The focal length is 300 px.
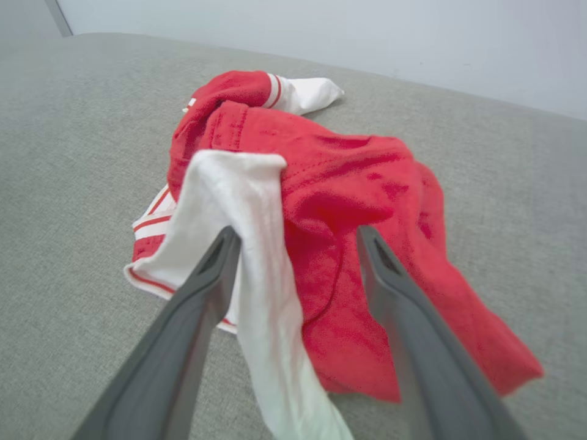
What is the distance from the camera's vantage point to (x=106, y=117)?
31.4cm

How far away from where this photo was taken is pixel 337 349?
13.0 cm

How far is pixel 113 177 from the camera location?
9.98 inches

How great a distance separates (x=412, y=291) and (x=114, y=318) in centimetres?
18.1

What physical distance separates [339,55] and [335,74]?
0.219m

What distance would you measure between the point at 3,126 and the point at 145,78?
163 mm

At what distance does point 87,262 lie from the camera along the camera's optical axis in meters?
0.207

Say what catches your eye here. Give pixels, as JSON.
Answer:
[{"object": "white sleeve", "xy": [248, 202]}]

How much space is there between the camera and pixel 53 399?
0.159m

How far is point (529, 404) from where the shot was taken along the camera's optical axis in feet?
0.473

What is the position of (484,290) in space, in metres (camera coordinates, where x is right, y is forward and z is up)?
(0.117, 0.180, -0.043)

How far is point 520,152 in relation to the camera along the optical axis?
267mm

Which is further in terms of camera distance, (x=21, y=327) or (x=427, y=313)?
(x=21, y=327)

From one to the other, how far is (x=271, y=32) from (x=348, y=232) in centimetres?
60.8

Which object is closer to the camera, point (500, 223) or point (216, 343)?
point (216, 343)

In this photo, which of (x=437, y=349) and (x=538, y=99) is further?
(x=538, y=99)

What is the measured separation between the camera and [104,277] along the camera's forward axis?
0.199 metres

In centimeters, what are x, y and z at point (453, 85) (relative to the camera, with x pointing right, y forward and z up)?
(27.7, 50.6, 23.4)
